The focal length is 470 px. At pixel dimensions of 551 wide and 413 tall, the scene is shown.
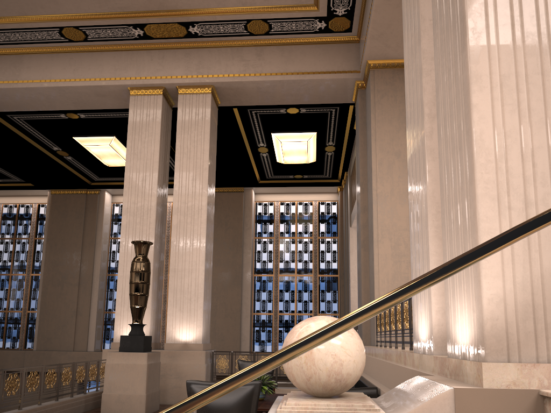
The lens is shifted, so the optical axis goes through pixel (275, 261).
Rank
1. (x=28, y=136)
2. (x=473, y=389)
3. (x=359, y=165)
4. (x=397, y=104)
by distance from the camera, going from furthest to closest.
(x=28, y=136) > (x=359, y=165) > (x=397, y=104) > (x=473, y=389)

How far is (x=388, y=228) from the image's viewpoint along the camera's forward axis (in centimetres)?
834

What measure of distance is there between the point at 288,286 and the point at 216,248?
283cm

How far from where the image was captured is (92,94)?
33.5ft

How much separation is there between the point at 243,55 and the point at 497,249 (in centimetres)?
902

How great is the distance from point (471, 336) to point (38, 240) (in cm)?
1778

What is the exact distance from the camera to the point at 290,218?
16.8 m

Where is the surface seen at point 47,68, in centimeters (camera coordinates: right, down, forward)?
(-482, -407, 1000)

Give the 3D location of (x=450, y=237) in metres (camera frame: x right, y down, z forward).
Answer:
(1.12, -0.15, 3.02)

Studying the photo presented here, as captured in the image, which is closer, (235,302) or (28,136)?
(28,136)

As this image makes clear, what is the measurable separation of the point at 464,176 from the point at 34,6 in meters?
9.40

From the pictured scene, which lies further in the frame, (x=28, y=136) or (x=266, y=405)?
(x=28, y=136)

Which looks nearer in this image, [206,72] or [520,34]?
[520,34]

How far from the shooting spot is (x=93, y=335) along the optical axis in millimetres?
16076

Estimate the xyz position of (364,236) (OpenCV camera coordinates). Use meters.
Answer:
(1.70, -0.46, 9.06)

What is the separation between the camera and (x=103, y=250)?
54.9ft

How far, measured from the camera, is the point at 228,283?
15937 millimetres

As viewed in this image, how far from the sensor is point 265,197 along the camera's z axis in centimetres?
1697

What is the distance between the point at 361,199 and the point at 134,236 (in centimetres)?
453

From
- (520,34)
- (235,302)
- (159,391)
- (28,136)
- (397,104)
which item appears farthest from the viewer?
(235,302)

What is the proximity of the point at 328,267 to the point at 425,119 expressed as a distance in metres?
12.8

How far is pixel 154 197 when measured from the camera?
9.53 meters

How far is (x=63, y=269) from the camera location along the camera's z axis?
648 inches
